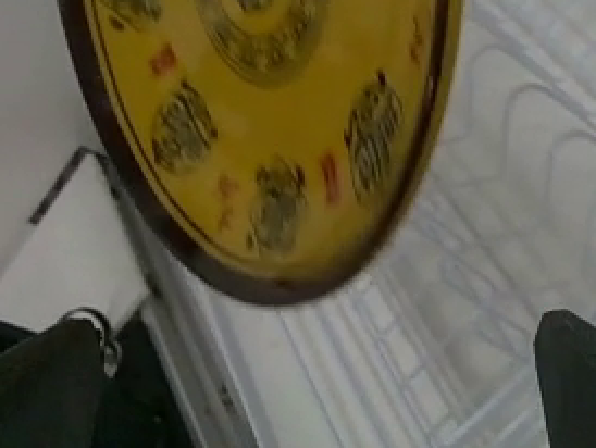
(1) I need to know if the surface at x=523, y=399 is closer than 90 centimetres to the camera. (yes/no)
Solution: yes
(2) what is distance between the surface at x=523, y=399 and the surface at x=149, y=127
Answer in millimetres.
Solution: 246 millimetres
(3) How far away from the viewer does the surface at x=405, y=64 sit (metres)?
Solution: 0.155 metres
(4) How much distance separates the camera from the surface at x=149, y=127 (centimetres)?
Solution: 22.8 centimetres
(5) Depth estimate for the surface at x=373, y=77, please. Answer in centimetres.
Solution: 16.4 centimetres
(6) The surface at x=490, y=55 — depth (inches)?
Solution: 18.7 inches
